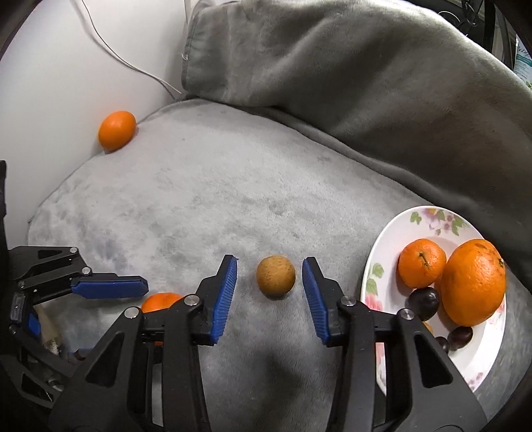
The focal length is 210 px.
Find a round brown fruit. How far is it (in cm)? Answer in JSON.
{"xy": [275, 275], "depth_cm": 12.6}
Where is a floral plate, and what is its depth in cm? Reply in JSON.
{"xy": [382, 253], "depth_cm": 12.6}
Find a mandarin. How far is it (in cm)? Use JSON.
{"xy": [421, 263], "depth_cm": 10.6}
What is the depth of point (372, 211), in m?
0.179
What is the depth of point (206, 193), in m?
0.199
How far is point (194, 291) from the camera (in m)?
0.139
